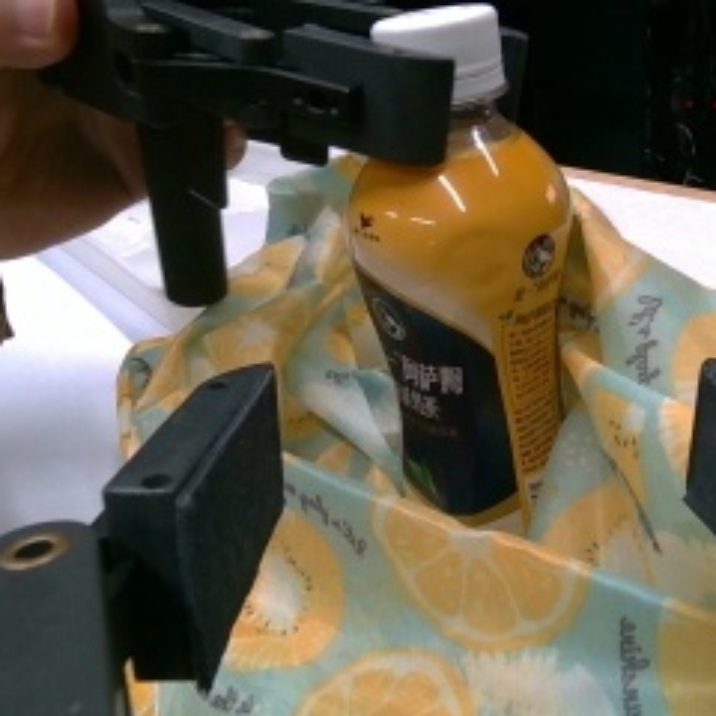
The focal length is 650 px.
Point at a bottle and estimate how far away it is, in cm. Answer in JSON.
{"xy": [469, 299], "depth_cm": 15.8}
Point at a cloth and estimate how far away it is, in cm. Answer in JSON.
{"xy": [440, 592], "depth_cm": 16.1}
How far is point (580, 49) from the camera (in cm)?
168.0
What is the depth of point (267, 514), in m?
0.091
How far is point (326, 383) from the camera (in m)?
0.242
